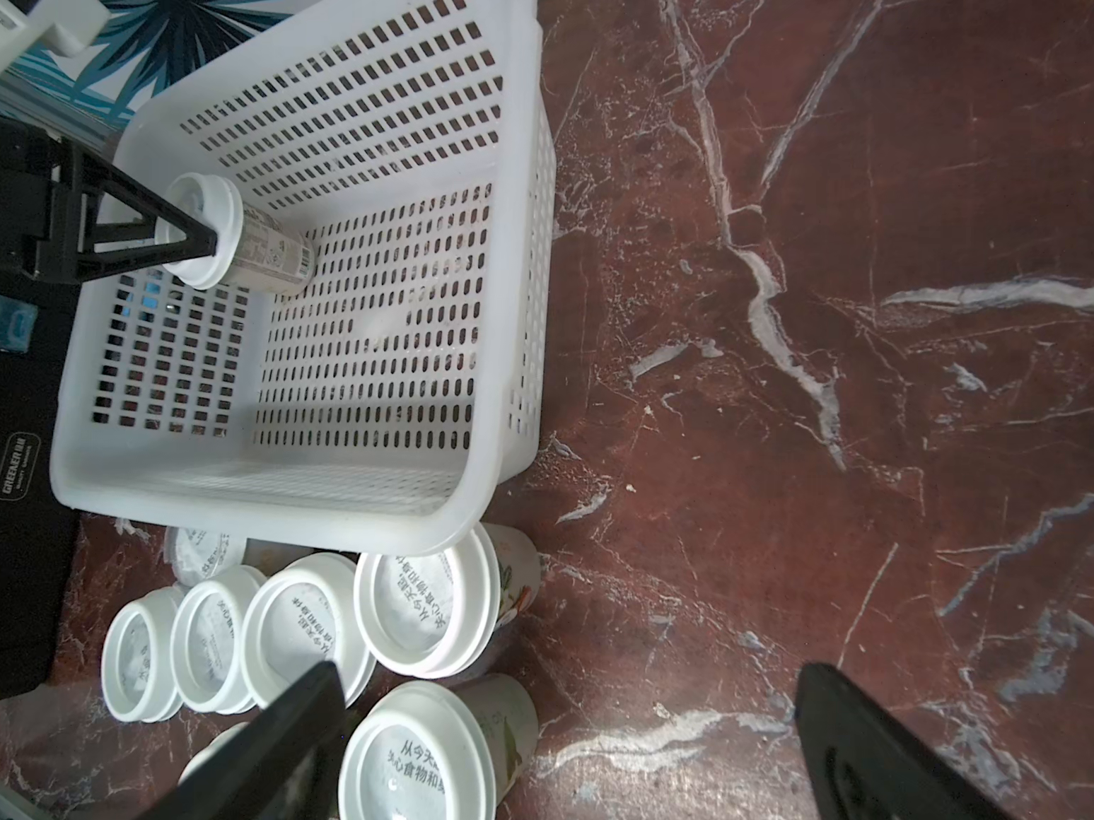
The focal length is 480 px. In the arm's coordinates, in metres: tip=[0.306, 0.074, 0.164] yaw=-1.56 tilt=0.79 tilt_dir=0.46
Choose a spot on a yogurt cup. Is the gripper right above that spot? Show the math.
Yogurt cup: at (434, 605)
Going straight down, the gripper lands at: (697, 600)
Gap right in the image ≈ -0.107 m
Gap up in the image ≈ -0.001 m
Image right, in the arm's axes = (cos(yaw), sin(yaw)) = (cos(-1.56), sin(-1.56)) = (0.011, -1.000)
Image up, in the arm's axes = (-sin(yaw), cos(yaw)) = (1.000, 0.011)
Move = gap right · image right + gap up · image up = -0.107 · (0.011, -1.000) + (-0.001) · (1.000, 0.011) = (-0.002, 0.107) m
Goal = tip + move = (0.306, 0.074) + (-0.002, 0.107) = (0.304, 0.181) m
Distance to move = √((-0.002)² + 0.107²) = 0.107 m
Lined up (within 0.02 m)? 0.107 ≥ 0.02, so no
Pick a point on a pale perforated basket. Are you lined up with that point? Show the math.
Pale perforated basket: at (331, 416)
Going straight down, the gripper lands at: (697, 600)
Gap right in the image ≈ -0.256 m
Gap up in the image ≈ 0.108 m
Image right, in the arm's axes = (cos(yaw), sin(yaw)) = (cos(-1.56), sin(-1.56)) = (0.011, -1.000)
Image up, in the arm's axes = (-sin(yaw), cos(yaw)) = (1.000, 0.011)
Move = gap right · image right + gap up · image up = -0.256 · (0.011, -1.000) + 0.108 · (1.000, 0.011) = (0.105, 0.257) m
Goal = tip + move = (0.306, 0.074) + (0.105, 0.257) = (0.411, 0.331) m
Distance to move = √(0.105² + 0.257²) = 0.278 m
Lined up (within 0.02 m)? 0.278 ≥ 0.02, so no
